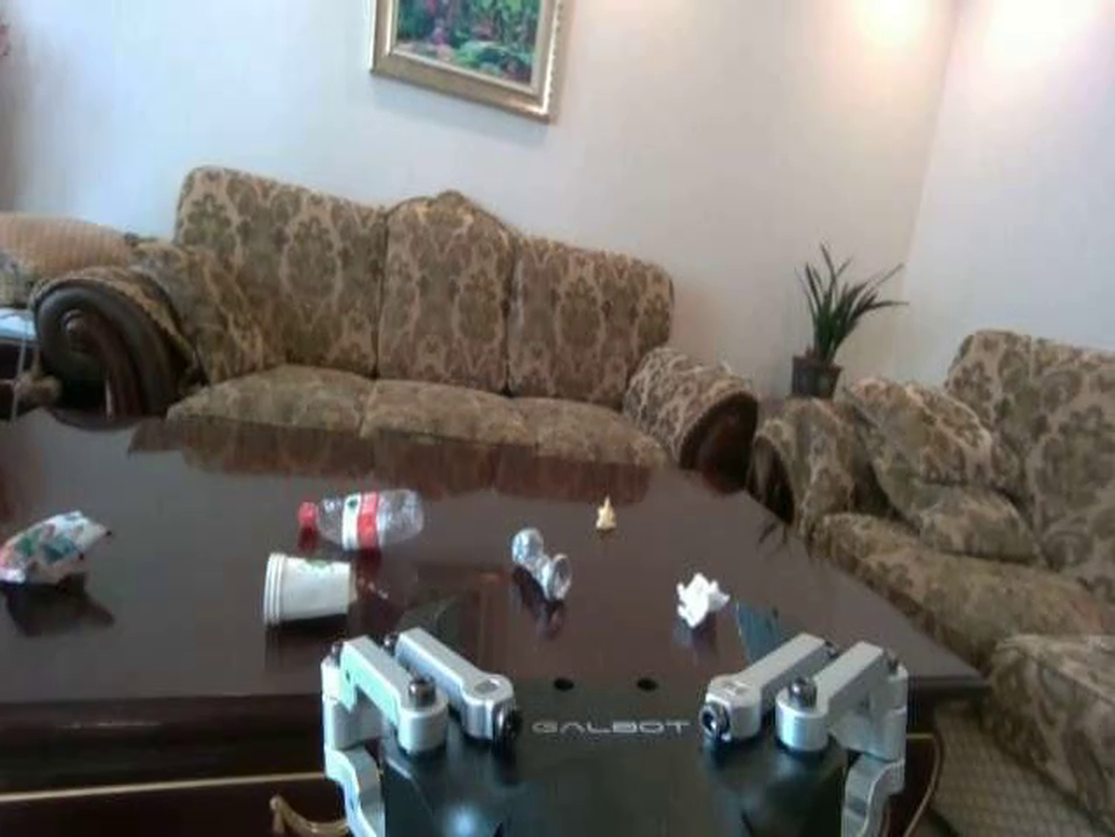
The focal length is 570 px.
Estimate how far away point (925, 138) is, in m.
3.179
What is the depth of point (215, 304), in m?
1.813
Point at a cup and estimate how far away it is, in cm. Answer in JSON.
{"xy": [304, 588], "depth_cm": 73.3}
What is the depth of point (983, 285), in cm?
286.4
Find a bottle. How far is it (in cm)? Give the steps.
Location: (377, 518)
Edges: (301, 527), (422, 515)
Apparent size = √((422 - 301)² + (527 - 515)²) = 122 px
Real size ≈ 21.0 cm
Distance from the camera = focal length × real size / apparent size = 570 × 21.0 / 122 = 98.1 cm
